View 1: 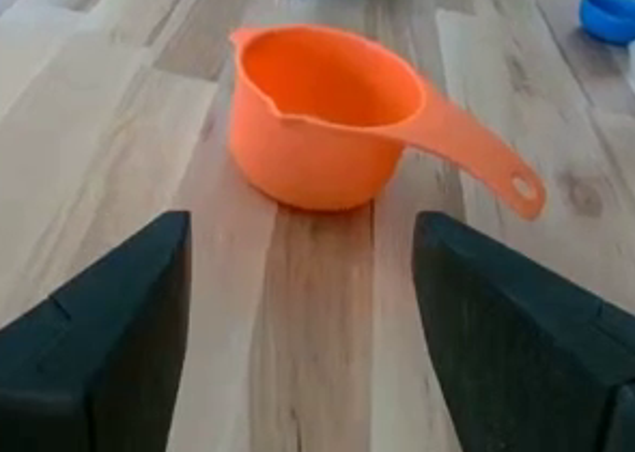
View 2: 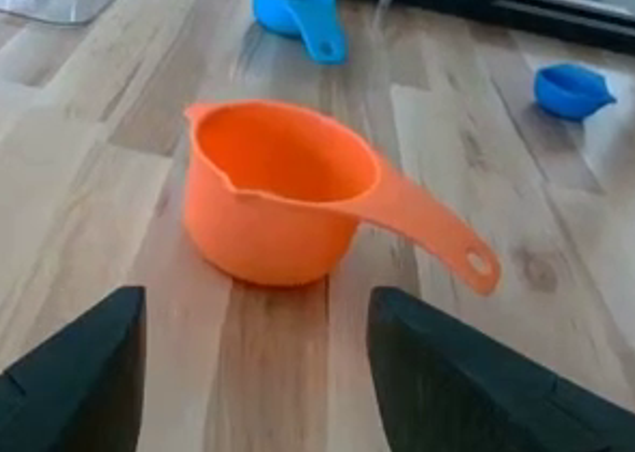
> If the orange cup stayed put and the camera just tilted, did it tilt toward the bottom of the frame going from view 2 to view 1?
Yes
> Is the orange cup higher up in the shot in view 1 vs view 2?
Yes
